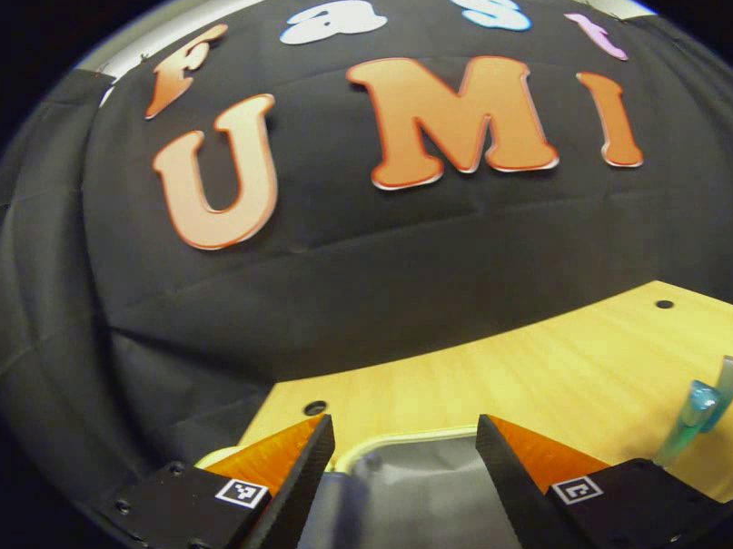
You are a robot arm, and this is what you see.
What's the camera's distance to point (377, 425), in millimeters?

453 mm

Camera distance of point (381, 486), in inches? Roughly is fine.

11 in

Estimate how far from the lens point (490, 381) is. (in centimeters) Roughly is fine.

48 cm

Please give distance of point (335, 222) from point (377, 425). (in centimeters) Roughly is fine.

42 cm

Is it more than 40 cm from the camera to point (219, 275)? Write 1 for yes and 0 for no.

1

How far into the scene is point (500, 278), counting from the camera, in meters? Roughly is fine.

0.58 m

